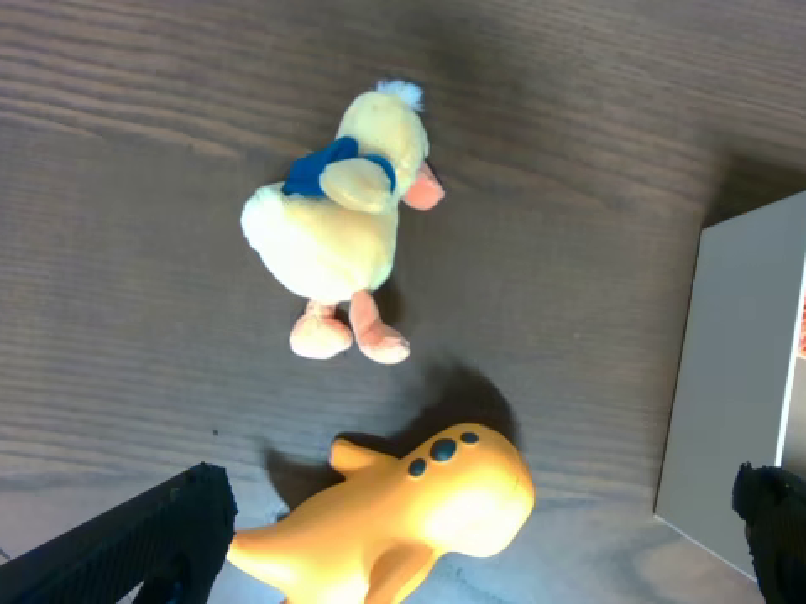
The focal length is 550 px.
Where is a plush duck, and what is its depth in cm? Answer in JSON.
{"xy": [319, 217], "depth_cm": 25.8}
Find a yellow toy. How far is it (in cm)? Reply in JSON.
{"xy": [439, 502], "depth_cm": 25.8}
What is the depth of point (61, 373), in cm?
29.0
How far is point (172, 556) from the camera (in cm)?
8.0
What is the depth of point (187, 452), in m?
0.297
